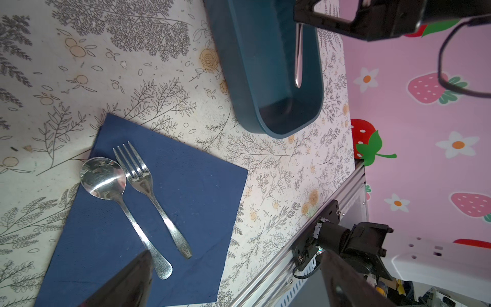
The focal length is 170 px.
How far ahead along the tool axis is the paper napkin located at (186, 191) from the TCP?
5.2 inches
How far ahead along the tool axis is the spoon located at (103, 178) from the TCP?
3.4 inches
Horizontally speaking, is the spoon located at (103, 178) right of the tool tip?
no
Looking at this frame, should the TCP go left to align with the paper napkin located at (186, 191)?
yes
